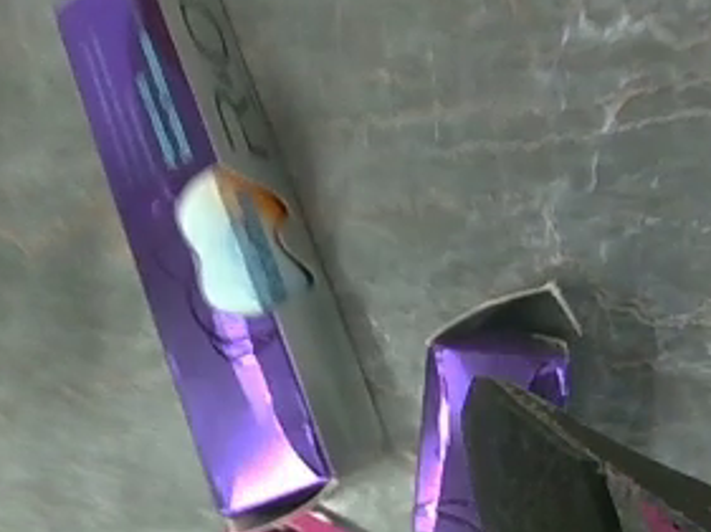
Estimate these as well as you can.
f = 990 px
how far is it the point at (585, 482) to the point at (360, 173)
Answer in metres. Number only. 0.24
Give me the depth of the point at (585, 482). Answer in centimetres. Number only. 11
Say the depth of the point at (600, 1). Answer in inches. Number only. 13
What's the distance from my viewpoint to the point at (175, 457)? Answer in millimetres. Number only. 360
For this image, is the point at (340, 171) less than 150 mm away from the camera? No
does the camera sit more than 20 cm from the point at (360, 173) Yes
